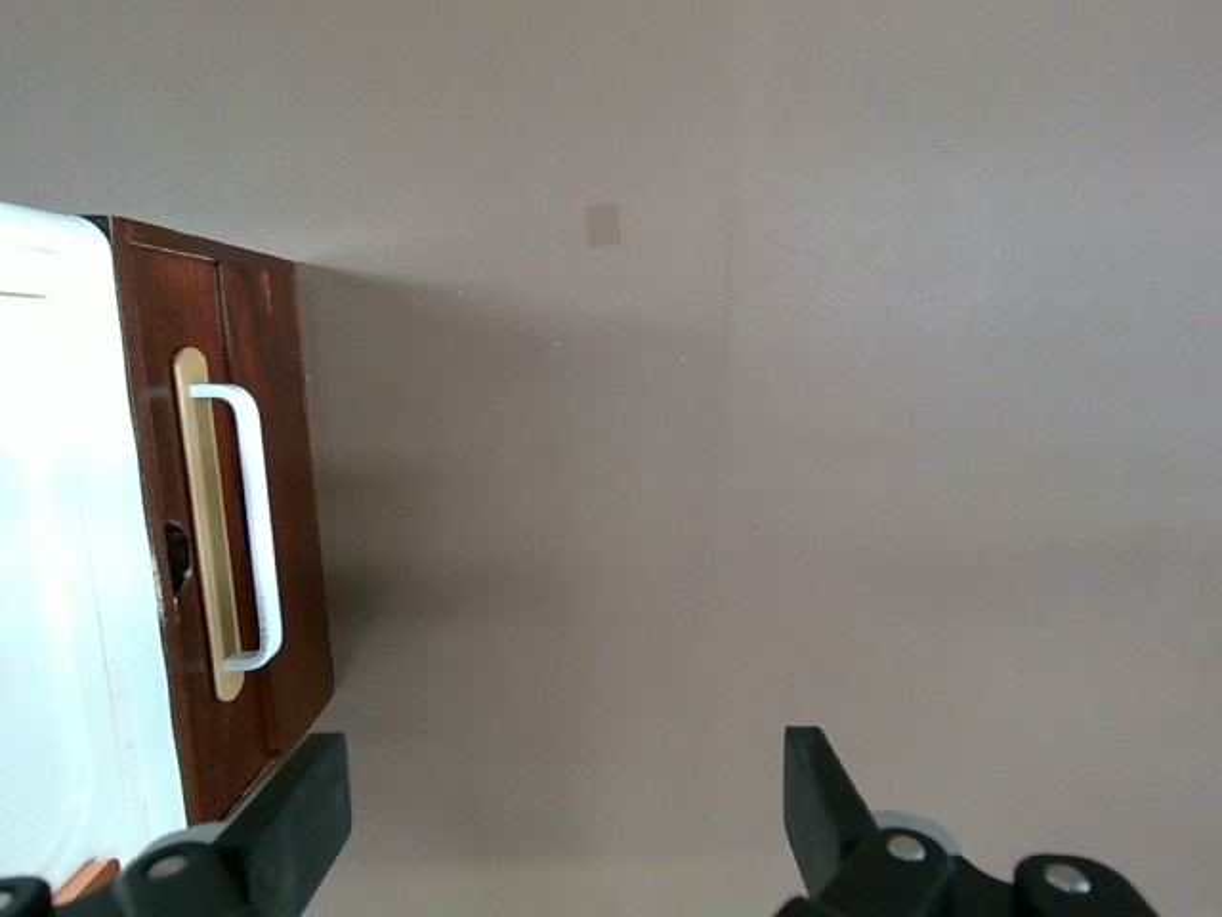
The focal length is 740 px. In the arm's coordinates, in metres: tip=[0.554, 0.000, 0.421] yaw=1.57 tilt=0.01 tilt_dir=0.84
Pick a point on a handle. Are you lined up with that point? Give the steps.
Handle: pixel (260, 526)
Spot straight below the gripper: (592, 444)
Offset right in the image ≈ -0.189 m
Offset up in the image ≈ -0.024 m
Image right, in the arm's axes = (cos(yaw), sin(yaw)) = (cos(1.57), sin(1.57)) = (0.001, 1.000)
Image up, in the arm's axes = (-sin(yaw), cos(yaw)) = (-1.000, 0.001)
Move = offset right × image right + offset up × image up = -0.189 × (0.001, 1.000) + (-0.024) × (-1.000, 0.001) = (0.024, -0.189) m
New position = tip + move = (0.554, 0.000) + (0.024, -0.189) = (0.578, -0.189) m
Length of the move = √(0.024² + (-0.189)²) = 0.191 m
Lined up (within 0.02 m)? 0.191 ≥ 0.02, so no
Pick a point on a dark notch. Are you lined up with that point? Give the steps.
Dark notch: pixel (178, 560)
Spot straight below the gripper: (592, 444)
Offset right in the image ≈ -0.222 m
Offset up in the image ≈ -0.035 m
Image right, in the arm's axes = (cos(yaw), sin(yaw)) = (cos(1.57), sin(1.57)) = (0.001, 1.000)
Image up, in the arm's axes = (-sin(yaw), cos(yaw)) = (-1.000, 0.001)
Move = offset right × image right + offset up × image up = -0.222 × (0.001, 1.000) + (-0.035) × (-1.000, 0.001) = (0.035, -0.222) m
New position = tip + move = (0.554, 0.000) + (0.035, -0.222) = (0.589, -0.222) m
Length of the move = √(0.035² + (-0.222)²) = 0.225 m
Lined up (within 0.02 m)? 0.225 ≥ 0.02, so no
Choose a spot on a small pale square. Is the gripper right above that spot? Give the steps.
Small pale square: pixel (602, 224)
Spot straight below the gripper: (592, 444)
Offset right in the image ≈ 0.010 m
Offset up in the image ≈ 0.161 m
Image right, in the arm's axes = (cos(yaw), sin(yaw)) = (cos(1.57), sin(1.57)) = (0.001, 1.000)
Image up, in the arm's axes = (-sin(yaw), cos(yaw)) = (-1.000, 0.001)
Move = offset right × image right + offset up × image up = 0.010 × (0.001, 1.000) + 0.161 × (-1.000, 0.001) = (-0.161, 0.010) m
New position = tip + move = (0.554, 0.000) + (-0.161, 0.010) = (0.393, 0.010) m
Length of the move = √((-0.161)² + 0.010²) = 0.161 m
Lined up (within 0.02 m)? 0.161 ≥ 0.02, so no
